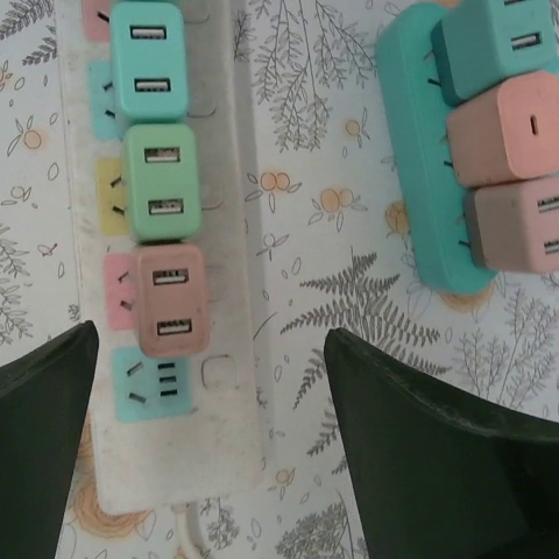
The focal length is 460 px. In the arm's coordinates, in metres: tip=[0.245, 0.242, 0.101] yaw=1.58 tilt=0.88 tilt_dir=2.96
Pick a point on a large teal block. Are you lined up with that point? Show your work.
Large teal block: at (147, 29)
Spot straight below the gripper: (200, 330)
Gap right in the image: about -0.020 m
Gap up in the image: about 0.105 m
Image right, in the arm's axes = (cos(yaw), sin(yaw)) = (cos(1.58), sin(1.58)) = (-0.009, 1.000)
Image up, in the arm's axes = (-sin(yaw), cos(yaw)) = (-1.000, -0.009)
Move = gap right * image right + gap up * image up = -0.020 * (-0.009, 1.000) + 0.105 * (-1.000, -0.009) = (-0.105, -0.021) m
Target = tip + move = (0.245, 0.242) + (-0.105, -0.021) = (0.140, 0.221) m
Length of the move = sqrt((-0.105)^2 + (-0.021)^2) = 0.107 m
Lined up (within 0.02 m)? 0.107 >= 0.02, so no
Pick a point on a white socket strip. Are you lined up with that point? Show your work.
White socket strip: at (202, 454)
Spot straight below the gripper: (200, 330)
Gap right in the image: about 0.010 m
Gap up in the image: about -0.064 m
Image right, in the arm's axes = (cos(yaw), sin(yaw)) = (cos(1.58), sin(1.58)) = (-0.009, 1.000)
Image up, in the arm's axes = (-sin(yaw), cos(yaw)) = (-1.000, -0.009)
Move = gap right * image right + gap up * image up = 0.010 * (-0.009, 1.000) + (-0.064) * (-1.000, -0.009) = (0.064, 0.011) m
Target = tip + move = (0.245, 0.242) + (0.064, 0.011) = (0.309, 0.253) m
Length of the move = sqrt(0.064^2 + 0.011^2) = 0.065 m
Lined up (within 0.02 m)? 0.065 >= 0.02, so no
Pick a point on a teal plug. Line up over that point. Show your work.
Teal plug: at (488, 41)
Spot straight below the gripper: (200, 330)
Gap right in the image: about 0.120 m
Gap up in the image: about 0.118 m
Image right, in the arm's axes = (cos(yaw), sin(yaw)) = (cos(1.58), sin(1.58)) = (-0.009, 1.000)
Image up, in the arm's axes = (-sin(yaw), cos(yaw)) = (-1.000, -0.009)
Move = gap right * image right + gap up * image up = 0.120 * (-0.009, 1.000) + 0.118 * (-1.000, -0.009) = (-0.119, 0.119) m
Target = tip + move = (0.245, 0.242) + (-0.119, 0.119) = (0.126, 0.361) m
Length of the move = sqrt((-0.119)^2 + 0.119^2) = 0.168 m
Lined up before the move (within 0.02 m)? 0.168 >= 0.02, so no
